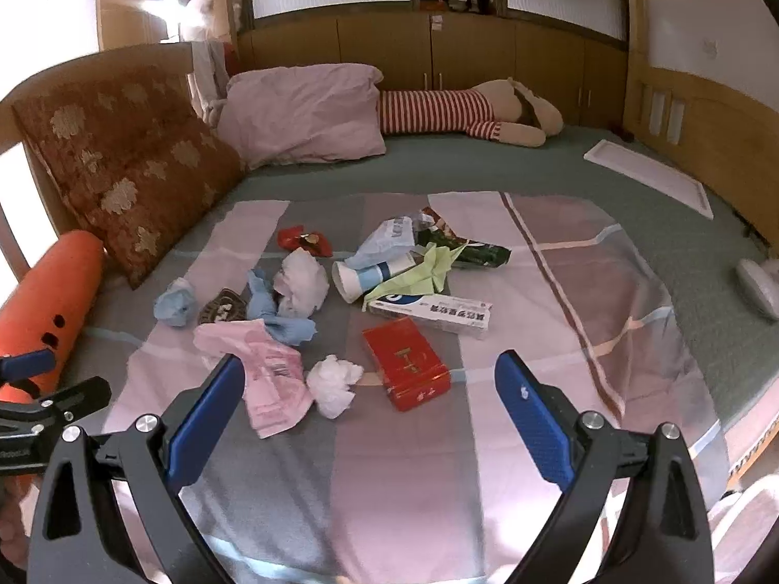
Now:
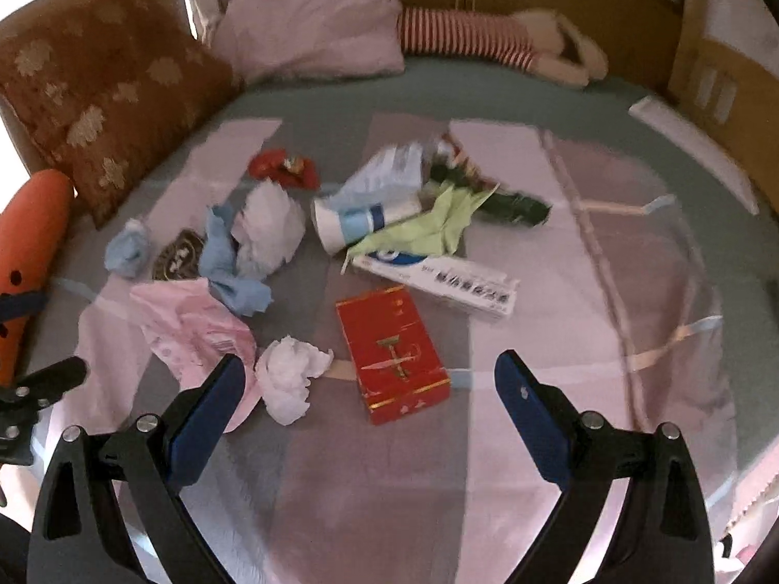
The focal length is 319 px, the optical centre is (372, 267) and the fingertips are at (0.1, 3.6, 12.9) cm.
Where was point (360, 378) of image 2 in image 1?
[385, 380]
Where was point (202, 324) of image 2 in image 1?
[263, 350]
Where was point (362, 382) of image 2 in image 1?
[387, 382]
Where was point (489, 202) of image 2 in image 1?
[464, 253]
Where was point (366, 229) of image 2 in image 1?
[378, 280]
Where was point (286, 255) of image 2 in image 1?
[317, 304]
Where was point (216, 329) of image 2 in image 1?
[273, 354]
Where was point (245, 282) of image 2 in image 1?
[293, 320]
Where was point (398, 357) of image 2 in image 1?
[411, 362]
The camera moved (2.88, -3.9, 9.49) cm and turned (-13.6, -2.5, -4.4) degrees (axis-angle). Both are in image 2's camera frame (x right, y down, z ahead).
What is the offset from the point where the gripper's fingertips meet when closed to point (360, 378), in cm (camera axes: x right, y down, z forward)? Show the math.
Match in image 1: (385, 380)
Lens distortion: small
Corrected for the turn = (385, 380) rotated by (13.6, 2.5, 4.4) degrees = (393, 301)
Disparity in y = 301 - 378 = -77 px
Pixels from centre = 301 - 267 = 34 px
Depth = (focal length × move down - pixels from centre × move ahead) / disparity = (319 × (-3.9) - 34 × 9.49) / (-77) = (-1244.1 - 322.66) / (-77) = -1566.76 / (-77) = 20.3 cm
Right of the camera ≈ -0.8 cm
Down from the camera ≈ 7.4 cm
Offset = (right, down, depth) - fingertips = (-0.8, 7.4, 20.3) - (0.1, 3.6, 12.9) = (-0.9, 3.8, 7.4) cm
If I closed now, would that point be between the fingertips? no
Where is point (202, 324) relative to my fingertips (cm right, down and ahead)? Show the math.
Match in image 1: (263, 350)
Lens distortion: too large to triangulate
Depth by eye ≈ 19.9 cm
Right of the camera ≈ -11.9 cm
Down from the camera ≈ 4.0 cm
Offset = (right, down, depth) - fingertips = (-11.9, 4.0, 19.9) - (0.1, 3.6, 12.9) = (-12.0, 0.4, 7.0) cm
If I closed now, would that point be between the fingertips? no
